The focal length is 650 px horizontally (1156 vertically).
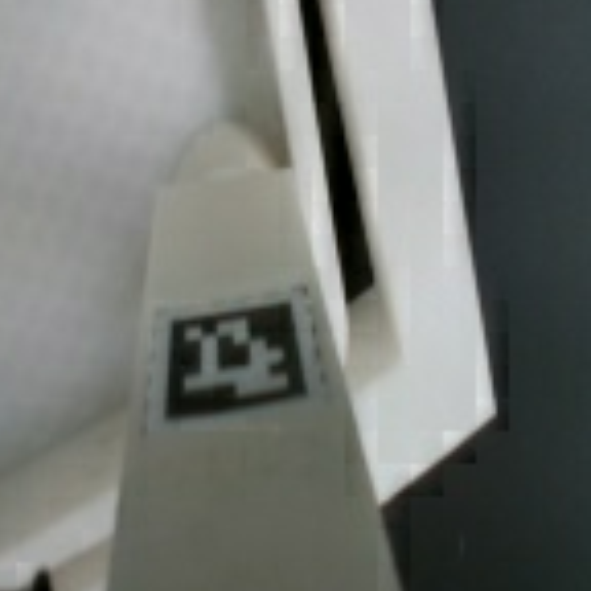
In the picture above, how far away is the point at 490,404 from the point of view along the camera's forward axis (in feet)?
0.56

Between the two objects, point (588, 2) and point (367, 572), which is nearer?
point (367, 572)

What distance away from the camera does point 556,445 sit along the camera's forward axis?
0.684 feet

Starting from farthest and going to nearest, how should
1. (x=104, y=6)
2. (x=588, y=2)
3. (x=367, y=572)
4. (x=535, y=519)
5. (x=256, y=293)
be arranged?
(x=535, y=519), (x=588, y=2), (x=104, y=6), (x=256, y=293), (x=367, y=572)

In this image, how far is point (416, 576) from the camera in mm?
211

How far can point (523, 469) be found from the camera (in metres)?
0.21

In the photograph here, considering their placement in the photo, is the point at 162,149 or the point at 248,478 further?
the point at 162,149

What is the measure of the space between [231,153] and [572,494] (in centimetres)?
13.0

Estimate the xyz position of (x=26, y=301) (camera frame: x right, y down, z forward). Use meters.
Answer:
(-0.071, 0.001, 0.172)

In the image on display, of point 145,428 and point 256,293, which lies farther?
point 256,293

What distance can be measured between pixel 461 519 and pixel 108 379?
11.3 cm

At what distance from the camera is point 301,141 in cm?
15.0

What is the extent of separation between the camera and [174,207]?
139 millimetres

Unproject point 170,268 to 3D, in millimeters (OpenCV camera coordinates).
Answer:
(-24, -3, 122)

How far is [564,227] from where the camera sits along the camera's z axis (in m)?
0.19

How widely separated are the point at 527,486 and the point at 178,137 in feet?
0.42

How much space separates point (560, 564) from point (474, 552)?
3.1 centimetres

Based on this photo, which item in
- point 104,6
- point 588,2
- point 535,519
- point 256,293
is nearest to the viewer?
point 256,293

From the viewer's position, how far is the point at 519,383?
0.20 meters

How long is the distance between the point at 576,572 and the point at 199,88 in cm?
15.5

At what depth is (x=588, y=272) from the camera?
19.7cm

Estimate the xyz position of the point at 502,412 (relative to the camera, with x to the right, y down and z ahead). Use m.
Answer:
(0.064, 0.020, 0.203)

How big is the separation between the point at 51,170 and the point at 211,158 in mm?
41
